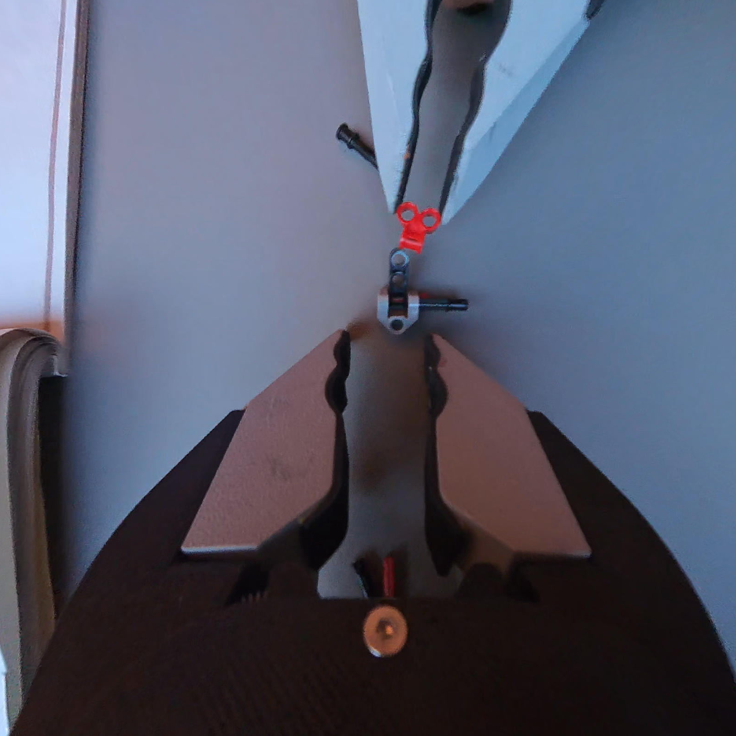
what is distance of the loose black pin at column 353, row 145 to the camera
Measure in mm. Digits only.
168

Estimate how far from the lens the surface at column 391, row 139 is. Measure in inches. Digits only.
4.7

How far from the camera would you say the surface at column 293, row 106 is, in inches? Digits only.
7.0

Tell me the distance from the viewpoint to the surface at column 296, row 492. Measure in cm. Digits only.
7.4

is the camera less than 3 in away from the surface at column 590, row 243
No

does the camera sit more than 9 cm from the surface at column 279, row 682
No

